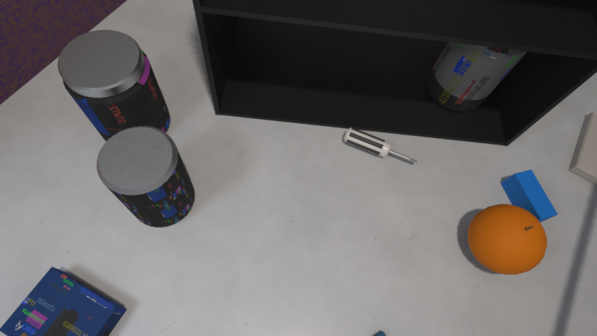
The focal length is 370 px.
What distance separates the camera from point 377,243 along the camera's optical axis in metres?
0.45

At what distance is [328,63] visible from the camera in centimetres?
55.6

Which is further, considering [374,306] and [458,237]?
[458,237]

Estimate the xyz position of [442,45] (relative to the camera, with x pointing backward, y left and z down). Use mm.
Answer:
(-593, -230, -196)

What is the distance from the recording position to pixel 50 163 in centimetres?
45.5

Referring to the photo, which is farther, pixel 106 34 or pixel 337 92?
pixel 337 92

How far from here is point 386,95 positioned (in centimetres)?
53.9

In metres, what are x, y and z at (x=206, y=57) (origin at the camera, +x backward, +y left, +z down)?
(-0.407, 0.101, -0.121)

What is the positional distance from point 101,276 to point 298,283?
21.6 centimetres

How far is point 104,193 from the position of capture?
1.460ft

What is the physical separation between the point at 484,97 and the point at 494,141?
0.06 m

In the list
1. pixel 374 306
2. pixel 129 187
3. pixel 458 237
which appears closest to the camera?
pixel 129 187

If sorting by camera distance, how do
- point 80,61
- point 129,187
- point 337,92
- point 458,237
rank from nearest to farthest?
point 129,187 → point 80,61 → point 458,237 → point 337,92

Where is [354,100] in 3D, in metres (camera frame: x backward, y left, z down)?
(-0.530, -0.080, -0.097)

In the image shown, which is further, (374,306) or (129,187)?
(374,306)

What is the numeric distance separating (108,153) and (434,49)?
493 mm

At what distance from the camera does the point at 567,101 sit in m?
0.57

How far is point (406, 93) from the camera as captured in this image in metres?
0.54

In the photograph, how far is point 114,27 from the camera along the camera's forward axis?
22.00 inches

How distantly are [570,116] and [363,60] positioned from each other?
0.32 m

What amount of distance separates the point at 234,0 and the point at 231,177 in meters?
0.21

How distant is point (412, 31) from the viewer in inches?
14.04

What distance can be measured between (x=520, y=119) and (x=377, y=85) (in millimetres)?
195
